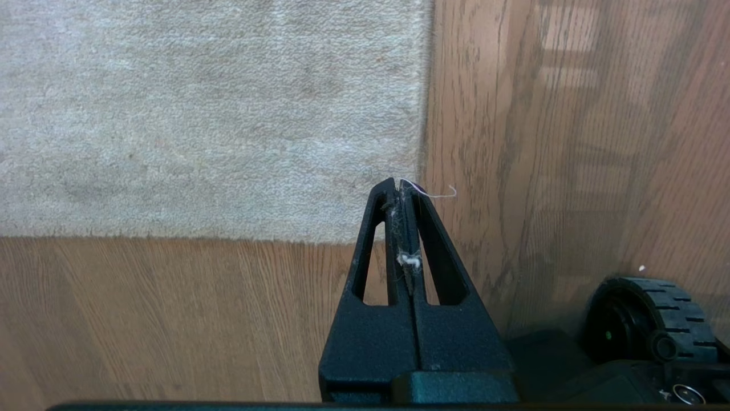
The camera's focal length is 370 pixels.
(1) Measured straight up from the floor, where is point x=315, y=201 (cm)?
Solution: 2.4
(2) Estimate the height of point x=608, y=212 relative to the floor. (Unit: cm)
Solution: 0.0
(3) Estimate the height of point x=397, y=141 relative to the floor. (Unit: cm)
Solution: 1.6
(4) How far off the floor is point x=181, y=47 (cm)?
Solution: 1.6
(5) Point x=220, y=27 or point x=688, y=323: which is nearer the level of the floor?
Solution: point x=220, y=27
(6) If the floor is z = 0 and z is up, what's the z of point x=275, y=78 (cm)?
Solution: 1.5
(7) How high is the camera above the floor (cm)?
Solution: 42.9
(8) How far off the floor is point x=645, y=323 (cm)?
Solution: 10.1
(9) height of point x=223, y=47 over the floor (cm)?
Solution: 1.5
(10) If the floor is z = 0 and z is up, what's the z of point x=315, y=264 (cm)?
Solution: 0.0
